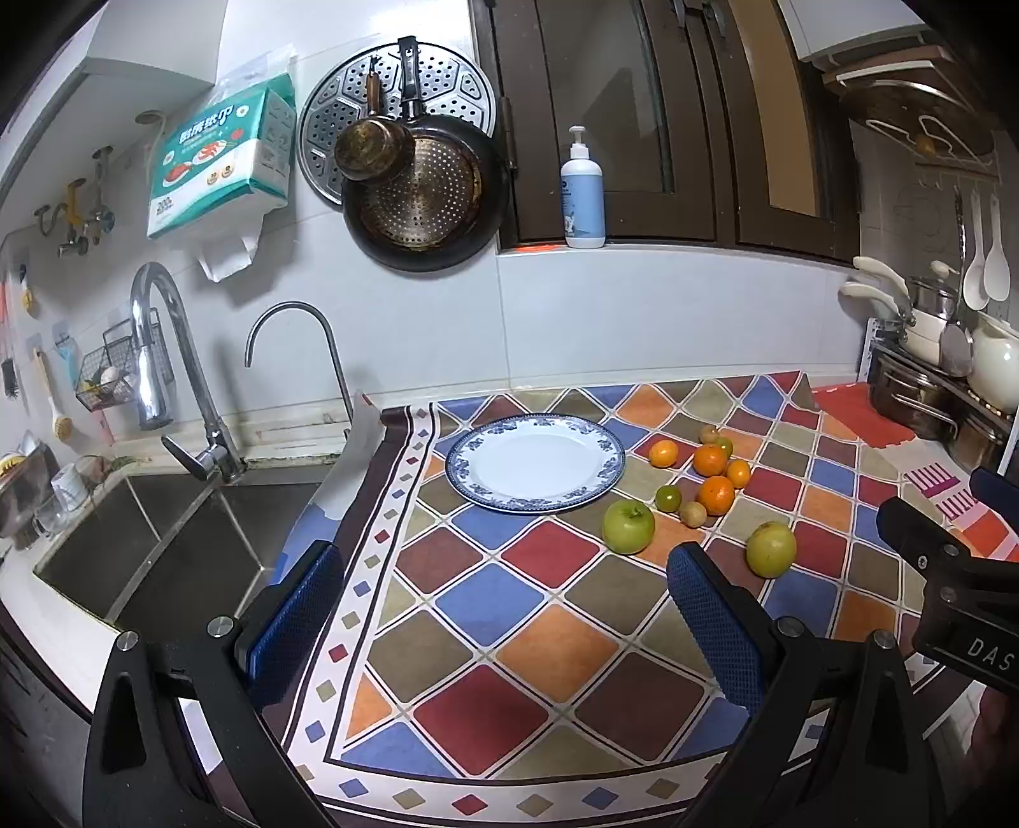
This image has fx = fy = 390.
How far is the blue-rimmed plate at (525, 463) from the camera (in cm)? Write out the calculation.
Real size ≈ 21.7 cm
Opposite edges: (446, 463), (624, 463)
Apparent size = 624 − 446 = 178 px
Depth = focal length × real size / apparent size = 390 × 21.7 / 178 = 47.5 cm
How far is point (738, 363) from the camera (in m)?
0.570
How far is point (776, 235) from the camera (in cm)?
51.6
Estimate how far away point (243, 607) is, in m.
0.336
